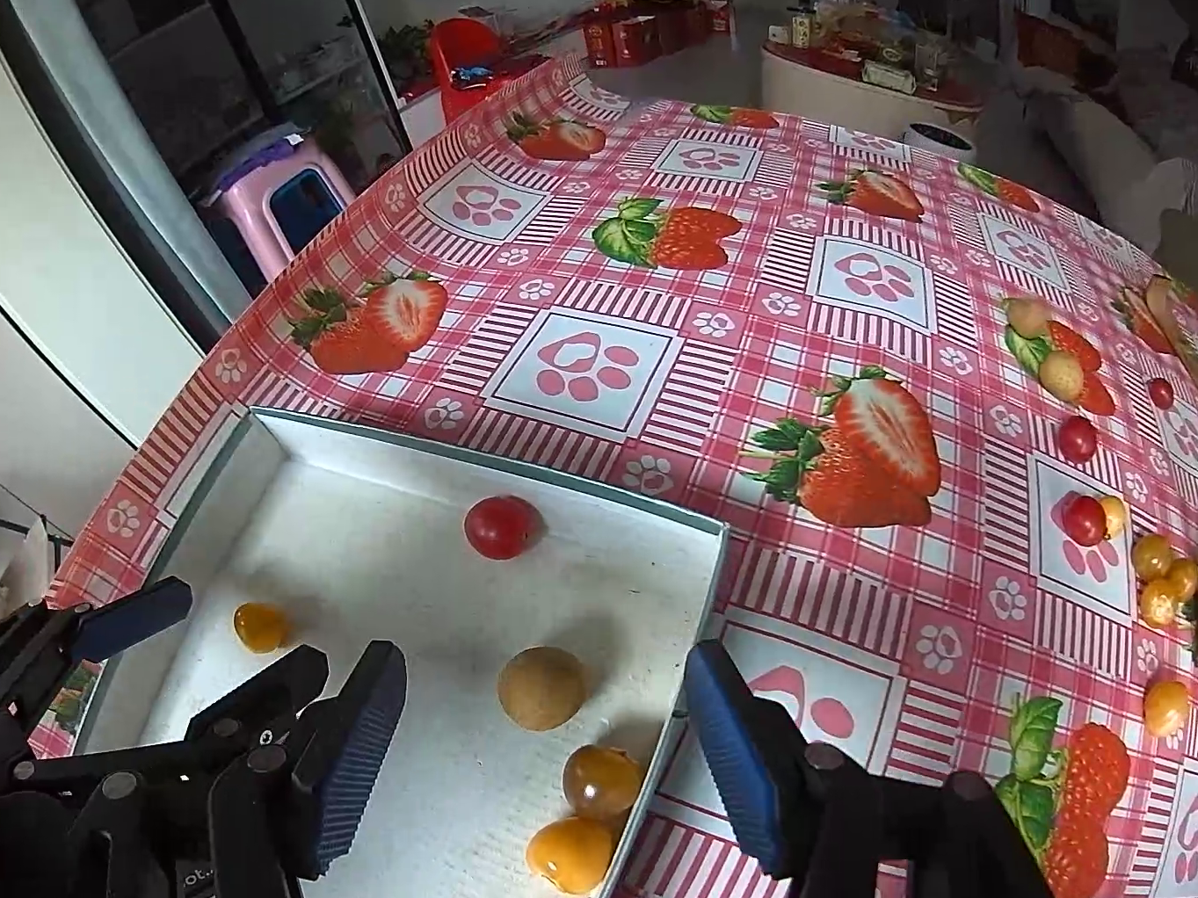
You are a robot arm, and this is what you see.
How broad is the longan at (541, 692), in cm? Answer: About 2.7 centimetres.
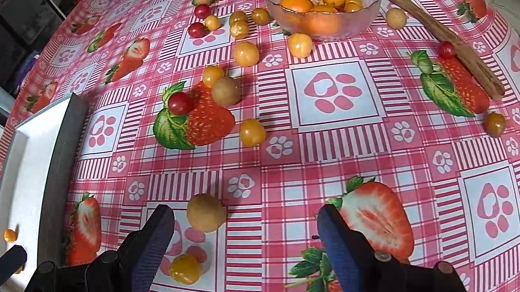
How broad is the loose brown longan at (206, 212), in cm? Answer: About 2.6 centimetres.
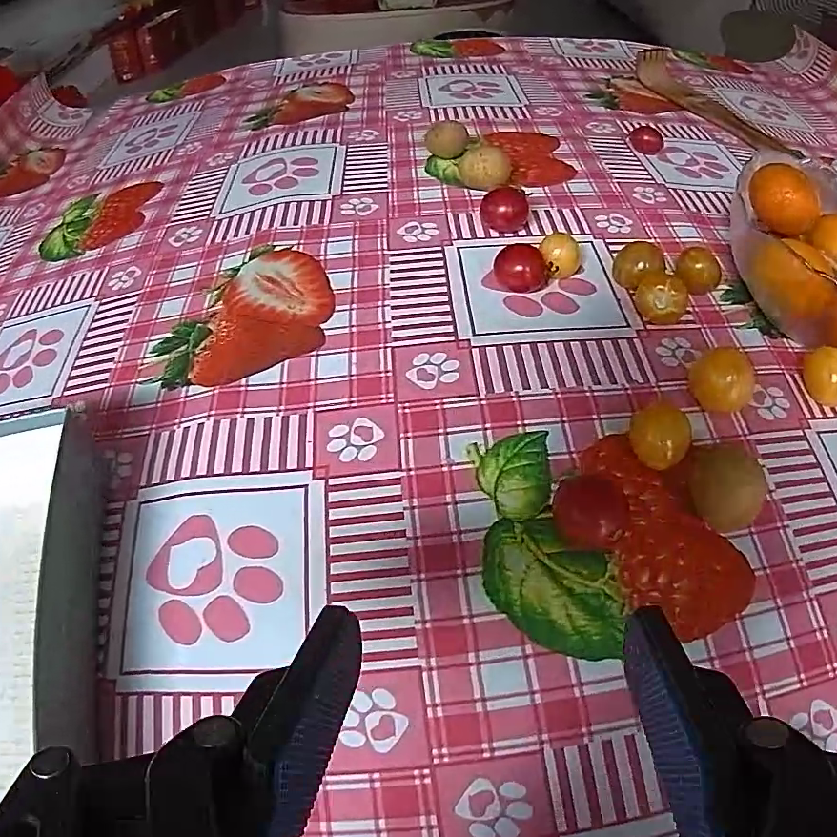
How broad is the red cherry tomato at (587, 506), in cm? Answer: About 2.2 centimetres.
